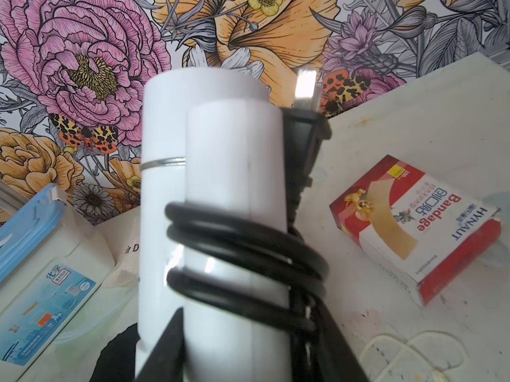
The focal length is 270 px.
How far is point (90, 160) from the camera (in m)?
0.703
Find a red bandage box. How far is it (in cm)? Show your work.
Location: (416, 228)
Endpoints: (374, 261), (449, 185)
Apparent size = √((449 − 374)² + (261 − 185)²) = 107 px
Physical size ≈ 11.0 cm
Distance from the camera = focal length × physical size / apparent size = 270 × 11.0 / 107 = 27.8 cm
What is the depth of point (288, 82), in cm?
55.3
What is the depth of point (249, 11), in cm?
47.9
